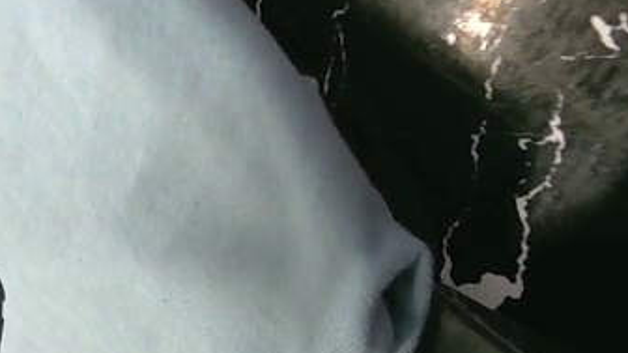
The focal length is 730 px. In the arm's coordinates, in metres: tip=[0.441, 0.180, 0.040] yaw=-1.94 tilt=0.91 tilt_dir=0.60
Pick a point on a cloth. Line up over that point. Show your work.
Cloth: at (99, 139)
Going straight down, the gripper lands at: (235, 273)
Offset right in the image: about -0.047 m
Offset up in the image: about 0.018 m
Image right, in the arm's axes = (cos(yaw), sin(yaw)) = (cos(-1.94), sin(-1.94)) = (-0.361, -0.933)
Image up, in the arm's axes = (-sin(yaw), cos(yaw)) = (0.933, -0.361)
Move = offset right * image right + offset up * image up = -0.047 * (-0.361, -0.933) + 0.018 * (0.933, -0.361) = (0.034, 0.037) m
Goal = tip + move = (0.441, 0.180) + (0.034, 0.037) = (0.475, 0.217) m
Length of the move = sqrt(0.034^2 + 0.037^2) = 0.050 m
Lined up already (within 0.02 m)? 0.050 >= 0.02, so no
